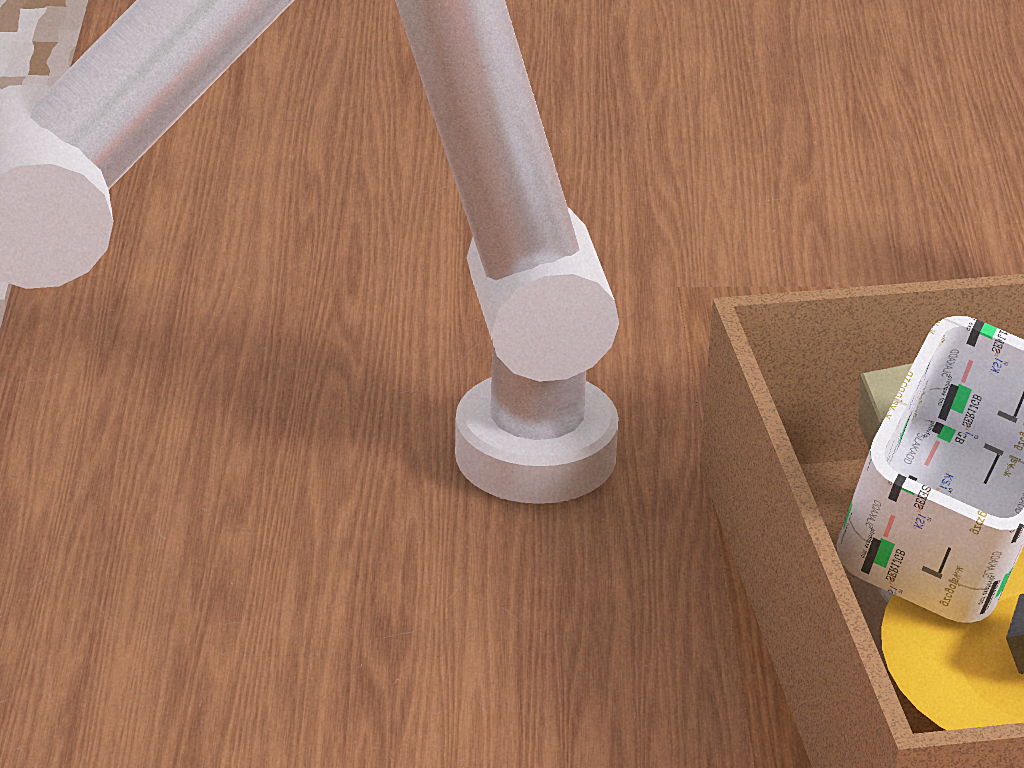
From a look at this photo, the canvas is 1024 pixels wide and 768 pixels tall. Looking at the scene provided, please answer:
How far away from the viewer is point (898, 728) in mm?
1395

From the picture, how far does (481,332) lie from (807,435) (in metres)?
0.236

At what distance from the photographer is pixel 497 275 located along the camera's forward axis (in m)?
1.657

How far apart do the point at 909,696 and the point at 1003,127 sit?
0.690 meters

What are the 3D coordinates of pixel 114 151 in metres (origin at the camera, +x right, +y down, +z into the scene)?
(-0.196, -0.115, 1.472)

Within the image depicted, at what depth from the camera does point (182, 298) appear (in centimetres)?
188.9

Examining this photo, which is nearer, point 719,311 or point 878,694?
point 878,694

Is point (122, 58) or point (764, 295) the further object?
point (764, 295)

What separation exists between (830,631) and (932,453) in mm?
166

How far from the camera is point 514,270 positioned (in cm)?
164.8

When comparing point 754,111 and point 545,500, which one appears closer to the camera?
point 545,500

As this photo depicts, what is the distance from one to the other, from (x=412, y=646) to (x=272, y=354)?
11.41 inches

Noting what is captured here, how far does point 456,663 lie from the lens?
1608mm

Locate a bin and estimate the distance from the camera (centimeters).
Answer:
(954, 455), 161.3 centimeters

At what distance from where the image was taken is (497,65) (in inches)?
61.85

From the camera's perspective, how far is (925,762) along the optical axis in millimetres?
1391

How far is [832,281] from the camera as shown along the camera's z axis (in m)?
1.923

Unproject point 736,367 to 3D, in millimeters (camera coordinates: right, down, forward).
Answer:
(124, -9, 1643)
